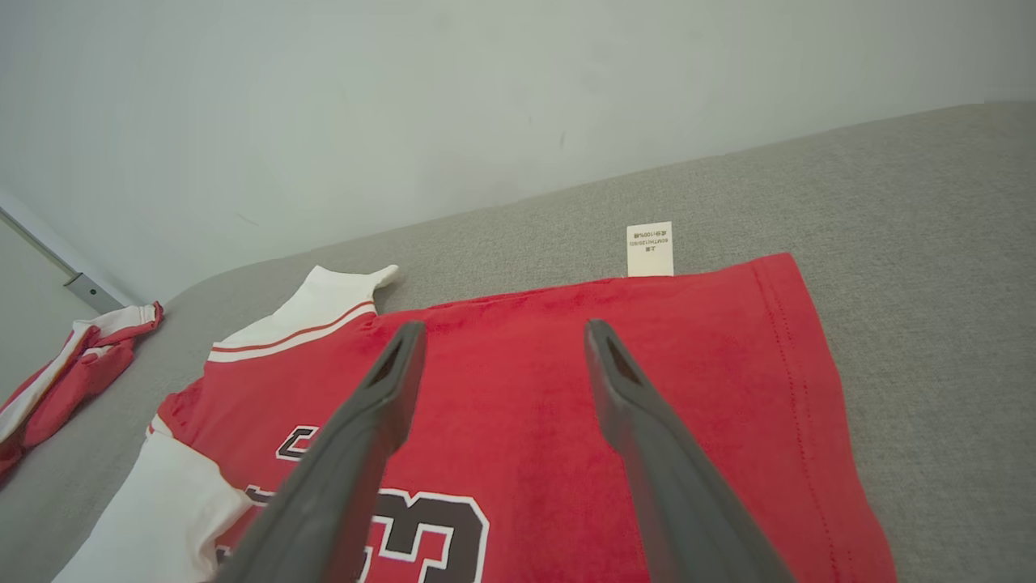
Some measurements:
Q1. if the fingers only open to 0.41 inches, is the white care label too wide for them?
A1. yes

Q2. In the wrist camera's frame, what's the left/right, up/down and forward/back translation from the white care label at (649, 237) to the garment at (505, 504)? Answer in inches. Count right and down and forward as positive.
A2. [-3.2, 4.8, -2.3]

